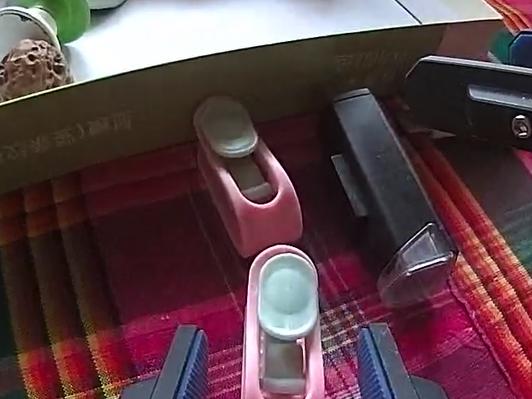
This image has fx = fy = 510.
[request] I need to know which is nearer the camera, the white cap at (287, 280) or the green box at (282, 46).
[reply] The white cap
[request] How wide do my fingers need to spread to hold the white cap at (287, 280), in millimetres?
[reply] 14 mm
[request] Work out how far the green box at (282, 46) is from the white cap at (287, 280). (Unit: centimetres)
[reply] 7.5 cm
